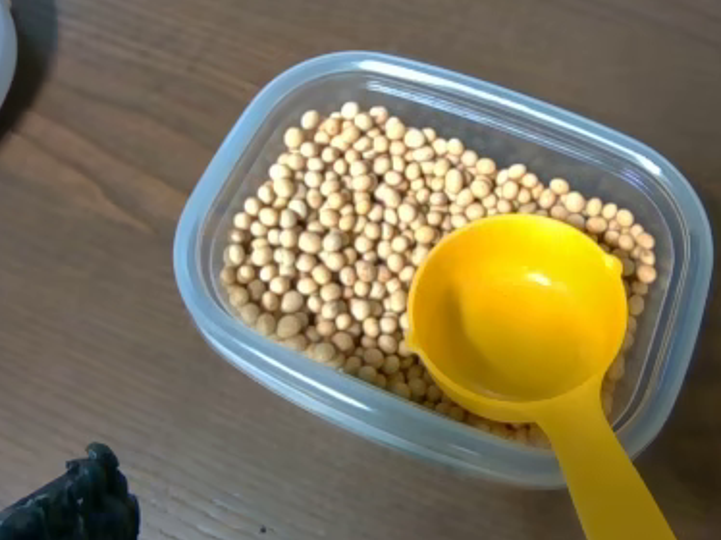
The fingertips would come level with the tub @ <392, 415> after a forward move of 2.8 inches.
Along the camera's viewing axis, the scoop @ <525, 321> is 8.4 inches out.
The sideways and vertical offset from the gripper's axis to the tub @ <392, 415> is 0.3 inches left and 1.5 inches down.
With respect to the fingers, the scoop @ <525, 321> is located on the right.
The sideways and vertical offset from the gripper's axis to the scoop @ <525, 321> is 1.4 inches right and 1.3 inches down.
